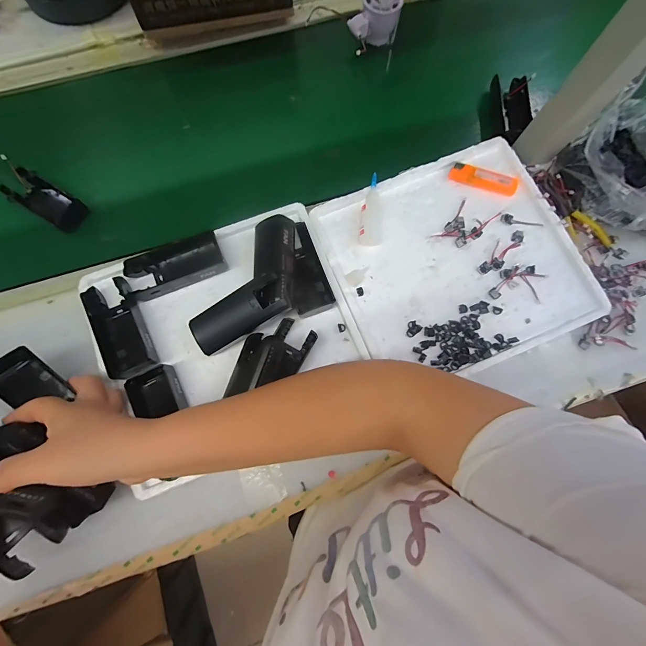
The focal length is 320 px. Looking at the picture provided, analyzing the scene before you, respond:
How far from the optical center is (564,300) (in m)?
0.373

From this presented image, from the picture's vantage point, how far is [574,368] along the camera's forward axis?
0.381m

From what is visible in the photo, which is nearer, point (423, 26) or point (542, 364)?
point (542, 364)

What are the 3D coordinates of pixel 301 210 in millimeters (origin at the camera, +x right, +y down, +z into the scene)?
(-26, -137, 392)

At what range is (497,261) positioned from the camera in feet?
1.245

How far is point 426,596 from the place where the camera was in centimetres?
17.3

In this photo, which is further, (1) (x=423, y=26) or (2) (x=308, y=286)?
(1) (x=423, y=26)

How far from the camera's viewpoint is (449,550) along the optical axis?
0.184m

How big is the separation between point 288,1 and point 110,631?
3.634ft

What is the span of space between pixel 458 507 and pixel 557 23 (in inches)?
27.51

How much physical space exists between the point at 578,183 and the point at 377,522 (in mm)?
458

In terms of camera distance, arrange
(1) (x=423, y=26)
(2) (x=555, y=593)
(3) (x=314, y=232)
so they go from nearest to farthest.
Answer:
1. (2) (x=555, y=593)
2. (3) (x=314, y=232)
3. (1) (x=423, y=26)

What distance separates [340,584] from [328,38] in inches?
27.96

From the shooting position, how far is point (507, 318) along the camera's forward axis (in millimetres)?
375

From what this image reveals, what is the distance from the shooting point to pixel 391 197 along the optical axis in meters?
0.403

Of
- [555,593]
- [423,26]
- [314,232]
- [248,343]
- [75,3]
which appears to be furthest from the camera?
[423,26]

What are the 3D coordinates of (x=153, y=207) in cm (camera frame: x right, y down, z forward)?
(-27.9, -19.0, 53.3)

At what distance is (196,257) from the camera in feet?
1.279

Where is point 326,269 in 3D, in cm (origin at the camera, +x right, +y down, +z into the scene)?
(0.5, -6.3, 38.1)

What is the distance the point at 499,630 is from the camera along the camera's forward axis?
0.150m

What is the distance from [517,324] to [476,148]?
0.748 ft

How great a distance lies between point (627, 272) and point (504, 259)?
16.8 cm

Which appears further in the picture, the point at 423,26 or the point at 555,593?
the point at 423,26
